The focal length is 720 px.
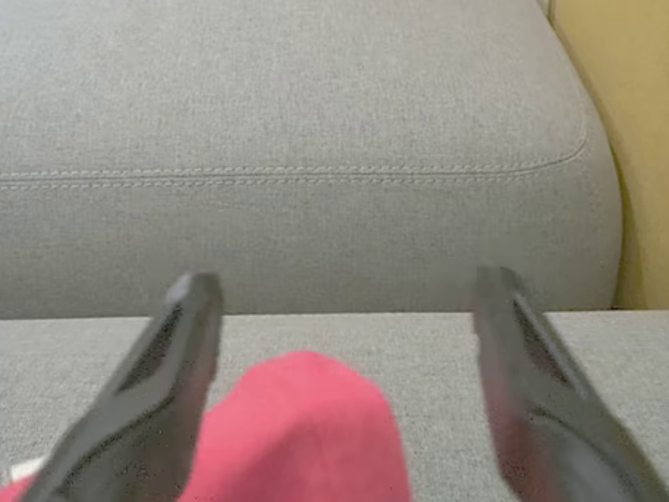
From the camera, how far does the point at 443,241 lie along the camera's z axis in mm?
470

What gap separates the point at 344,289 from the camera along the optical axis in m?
0.475

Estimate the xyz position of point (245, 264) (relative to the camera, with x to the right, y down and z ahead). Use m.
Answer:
(-0.057, 0.009, 0.469)

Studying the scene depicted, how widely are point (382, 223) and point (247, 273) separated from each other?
93 mm

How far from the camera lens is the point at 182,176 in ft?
1.512

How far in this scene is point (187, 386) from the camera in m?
0.094

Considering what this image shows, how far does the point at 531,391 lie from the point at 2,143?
461mm

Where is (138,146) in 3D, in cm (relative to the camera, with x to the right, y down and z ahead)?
(-12.7, -6.8, 46.7)

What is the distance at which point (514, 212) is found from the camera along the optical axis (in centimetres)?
47.2

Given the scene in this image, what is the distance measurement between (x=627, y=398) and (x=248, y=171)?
0.885 ft

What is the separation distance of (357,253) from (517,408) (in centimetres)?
38.6

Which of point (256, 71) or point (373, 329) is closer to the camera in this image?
point (373, 329)

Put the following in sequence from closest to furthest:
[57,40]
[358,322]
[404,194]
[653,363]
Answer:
1. [653,363]
2. [358,322]
3. [404,194]
4. [57,40]

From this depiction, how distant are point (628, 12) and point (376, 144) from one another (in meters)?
0.222

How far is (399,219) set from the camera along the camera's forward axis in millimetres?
465

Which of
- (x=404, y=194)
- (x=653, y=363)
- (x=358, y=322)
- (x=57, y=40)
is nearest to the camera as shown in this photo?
(x=653, y=363)

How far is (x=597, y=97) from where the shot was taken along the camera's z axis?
0.572m

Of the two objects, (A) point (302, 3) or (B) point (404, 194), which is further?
(A) point (302, 3)

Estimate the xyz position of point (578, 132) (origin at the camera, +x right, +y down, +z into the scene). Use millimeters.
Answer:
(168, -81, 494)

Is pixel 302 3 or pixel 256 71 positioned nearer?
pixel 256 71

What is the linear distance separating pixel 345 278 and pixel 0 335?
0.219 m

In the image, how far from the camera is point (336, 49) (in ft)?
1.729

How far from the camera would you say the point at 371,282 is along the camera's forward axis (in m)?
0.474
